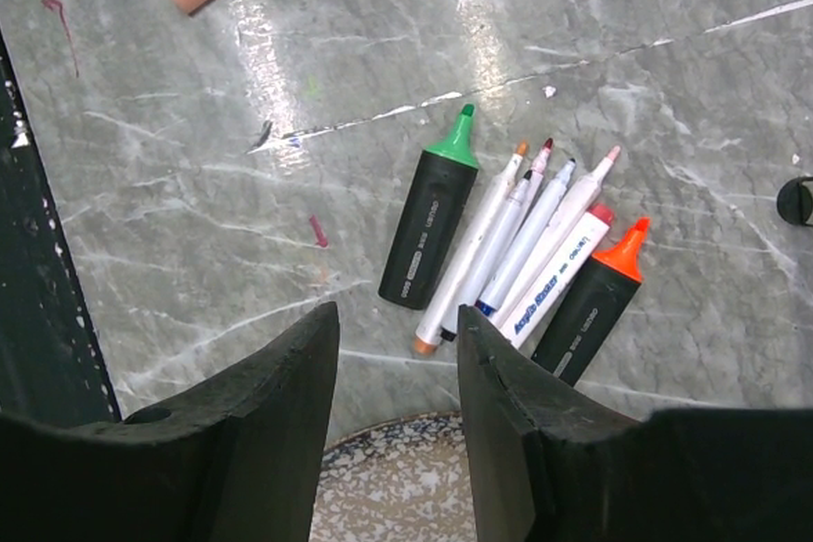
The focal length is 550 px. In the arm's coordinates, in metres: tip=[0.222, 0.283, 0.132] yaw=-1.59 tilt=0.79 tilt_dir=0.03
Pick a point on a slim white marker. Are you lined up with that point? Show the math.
Slim white marker: pixel (426, 342)
Spot straight below the gripper: (416, 268)
Offset right in the image ~ 0.005 m
Offset up in the image ~ -0.035 m
Image right, in the arm's axes = (cos(yaw), sin(yaw)) = (cos(-1.59), sin(-1.59)) = (-0.019, -1.000)
Image up, in the arm's axes = (-sin(yaw), cos(yaw)) = (1.000, -0.019)
Move = offset right * image right + offset up * image up = 0.005 * (-0.019, -1.000) + (-0.035) * (1.000, -0.019) = (-0.035, -0.004) m
Target = tip + move = (0.222, 0.283) + (-0.035, -0.004) = (0.187, 0.279) m
Length of the move = sqrt((-0.035)**2 + (-0.004)**2) = 0.035 m
Lined up (within 0.02 m)? 0.035 >= 0.02, so no
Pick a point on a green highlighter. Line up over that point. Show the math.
Green highlighter: pixel (445, 176)
Spot straight below the gripper: (416, 268)
Offset right in the image ~ 0.013 m
Offset up in the image ~ 0.043 m
Image right, in the arm's axes = (cos(yaw), sin(yaw)) = (cos(-1.59), sin(-1.59)) = (-0.019, -1.000)
Image up, in the arm's axes = (-sin(yaw), cos(yaw)) = (1.000, -0.019)
Move = offset right * image right + offset up * image up = 0.013 * (-0.019, -1.000) + 0.043 * (1.000, -0.019) = (0.043, -0.014) m
Target = tip + move = (0.222, 0.283) + (0.043, -0.014) = (0.265, 0.269) m
Length of the move = sqrt(0.043**2 + (-0.014)**2) = 0.045 m
Lined up before the move (within 0.02 m)? 0.045 >= 0.02, so no
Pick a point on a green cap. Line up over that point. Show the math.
Green cap: pixel (454, 148)
Spot straight below the gripper: (416, 268)
Offset right in the image ~ 0.017 m
Offset up in the image ~ 0.055 m
Image right, in the arm's axes = (cos(yaw), sin(yaw)) = (cos(-1.59), sin(-1.59)) = (-0.019, -1.000)
Image up, in the arm's axes = (-sin(yaw), cos(yaw)) = (1.000, -0.019)
Move = offset right * image right + offset up * image up = 0.017 * (-0.019, -1.000) + 0.055 * (1.000, -0.019) = (0.055, -0.018) m
Target = tip + move = (0.222, 0.283) + (0.055, -0.018) = (0.277, 0.265) m
Length of the move = sqrt(0.055**2 + (-0.018)**2) = 0.058 m
Lined up before the move (within 0.02 m)? 0.058 >= 0.02, so no
